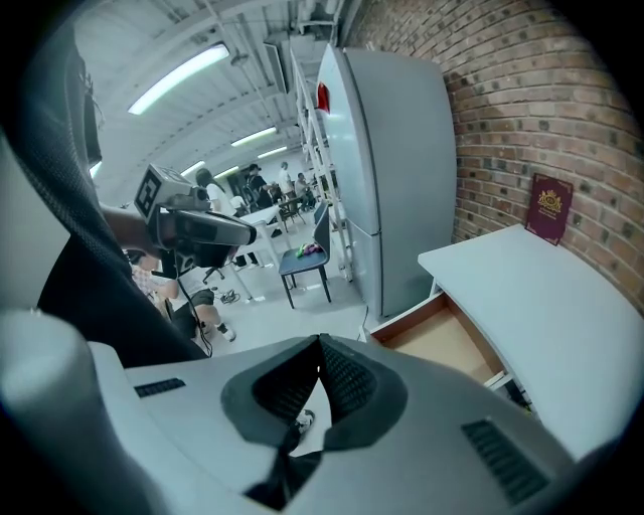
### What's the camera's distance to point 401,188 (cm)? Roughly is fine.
About 59 centimetres.

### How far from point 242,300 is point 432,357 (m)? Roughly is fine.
About 1.77 metres.

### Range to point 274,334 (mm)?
About 1136 millimetres.

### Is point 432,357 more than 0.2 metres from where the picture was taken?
Yes.

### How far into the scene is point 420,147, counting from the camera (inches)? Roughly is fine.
About 20 inches.

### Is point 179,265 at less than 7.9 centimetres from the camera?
No.

